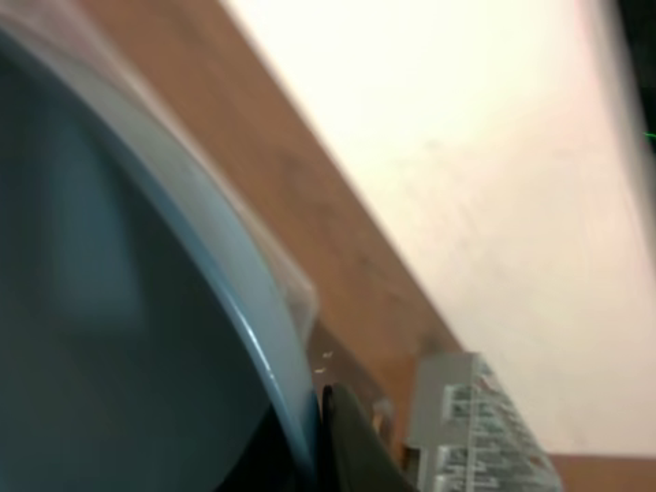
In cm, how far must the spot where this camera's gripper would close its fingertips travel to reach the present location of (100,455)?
6.5

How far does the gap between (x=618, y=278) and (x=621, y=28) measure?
0.393 meters

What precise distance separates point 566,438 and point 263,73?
1.088m

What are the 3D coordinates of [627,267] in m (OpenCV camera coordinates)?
(0.461, 0.033, 0.691)

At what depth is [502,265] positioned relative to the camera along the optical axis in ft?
2.475

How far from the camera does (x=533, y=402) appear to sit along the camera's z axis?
3.340 ft

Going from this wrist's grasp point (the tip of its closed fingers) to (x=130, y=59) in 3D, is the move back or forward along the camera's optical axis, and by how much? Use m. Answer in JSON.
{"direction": "forward", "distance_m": 0.319}

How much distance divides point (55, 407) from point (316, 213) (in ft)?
1.656

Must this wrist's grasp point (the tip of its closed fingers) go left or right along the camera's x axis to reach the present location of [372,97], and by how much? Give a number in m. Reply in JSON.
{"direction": "right", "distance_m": 0.063}

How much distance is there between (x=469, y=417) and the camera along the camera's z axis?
634mm

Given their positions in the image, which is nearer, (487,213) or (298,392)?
(298,392)

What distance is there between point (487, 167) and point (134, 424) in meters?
0.610

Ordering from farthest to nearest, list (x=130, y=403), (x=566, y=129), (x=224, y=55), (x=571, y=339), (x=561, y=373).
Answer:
(x=561, y=373)
(x=571, y=339)
(x=566, y=129)
(x=224, y=55)
(x=130, y=403)

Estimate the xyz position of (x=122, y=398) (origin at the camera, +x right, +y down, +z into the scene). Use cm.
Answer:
(-5.2, 3.9, 11.1)

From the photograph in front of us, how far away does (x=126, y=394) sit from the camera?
0.362 ft

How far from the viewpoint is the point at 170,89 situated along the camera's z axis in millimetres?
447

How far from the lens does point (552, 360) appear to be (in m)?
0.895

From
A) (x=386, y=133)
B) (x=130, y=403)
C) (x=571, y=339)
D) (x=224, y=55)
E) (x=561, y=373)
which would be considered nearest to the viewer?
(x=130, y=403)

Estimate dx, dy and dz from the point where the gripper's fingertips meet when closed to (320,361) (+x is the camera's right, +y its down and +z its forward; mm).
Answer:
(-6, 105, 441)

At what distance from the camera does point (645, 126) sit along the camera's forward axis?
1.786ft

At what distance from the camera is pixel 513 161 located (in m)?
0.618

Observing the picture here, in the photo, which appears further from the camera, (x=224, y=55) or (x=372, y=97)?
(x=372, y=97)

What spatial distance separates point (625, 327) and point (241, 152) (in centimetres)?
72.1

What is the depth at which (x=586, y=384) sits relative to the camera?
924mm

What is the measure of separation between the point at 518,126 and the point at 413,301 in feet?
1.125

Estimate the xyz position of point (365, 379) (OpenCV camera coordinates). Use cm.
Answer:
(5.0, 18.1, 60.5)

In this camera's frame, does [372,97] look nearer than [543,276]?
Yes
